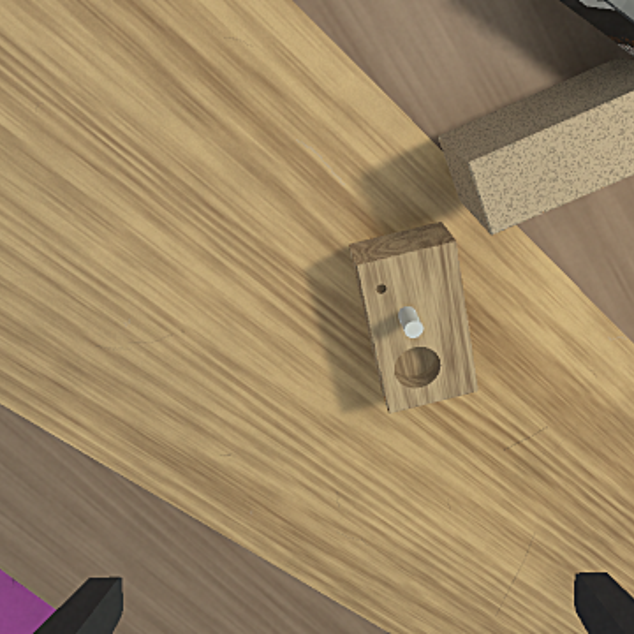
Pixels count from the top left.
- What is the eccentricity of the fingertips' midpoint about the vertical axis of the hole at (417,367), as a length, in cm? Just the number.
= 9
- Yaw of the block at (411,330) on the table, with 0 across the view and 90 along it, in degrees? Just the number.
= 77
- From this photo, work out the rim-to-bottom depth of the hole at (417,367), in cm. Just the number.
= 1
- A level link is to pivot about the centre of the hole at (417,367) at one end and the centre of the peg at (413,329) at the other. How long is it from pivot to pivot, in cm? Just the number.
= 3
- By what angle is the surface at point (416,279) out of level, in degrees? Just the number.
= 0
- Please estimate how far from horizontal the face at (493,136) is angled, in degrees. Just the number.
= 90
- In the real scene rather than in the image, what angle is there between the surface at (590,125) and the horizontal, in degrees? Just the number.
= 0
